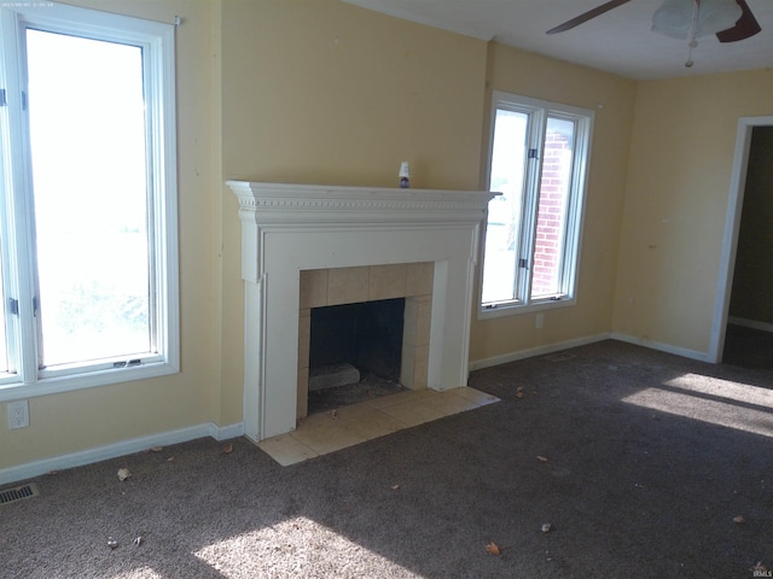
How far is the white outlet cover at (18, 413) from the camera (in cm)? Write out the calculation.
Endpoints: (18, 401), (18, 429)
Real span ≈ 12.3 cm
Span in the image = 429 - 401 = 28 px
Focal length ≈ 590 px
Depth = focal length × real span / span in the image = 590 × 12.3 / 28 = 259.2 cm
